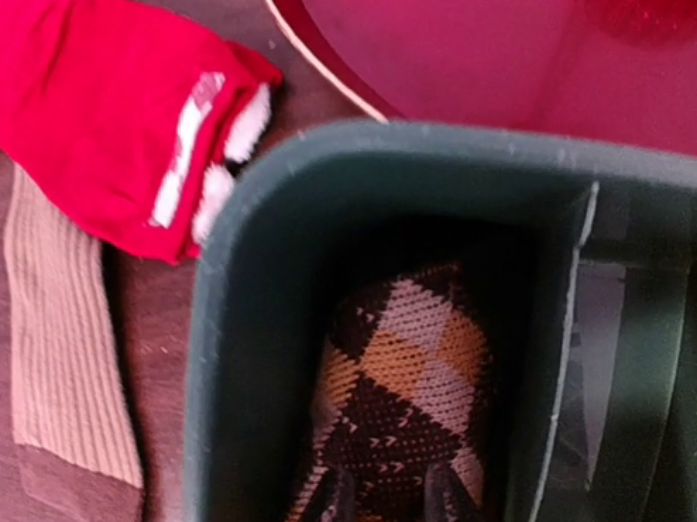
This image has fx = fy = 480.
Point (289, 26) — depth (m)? 0.138 metres
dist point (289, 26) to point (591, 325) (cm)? 13.5 centimetres
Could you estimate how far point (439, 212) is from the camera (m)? 0.110 metres
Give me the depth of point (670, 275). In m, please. 0.132 metres
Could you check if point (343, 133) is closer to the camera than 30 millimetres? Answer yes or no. no
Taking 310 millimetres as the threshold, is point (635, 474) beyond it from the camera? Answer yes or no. no
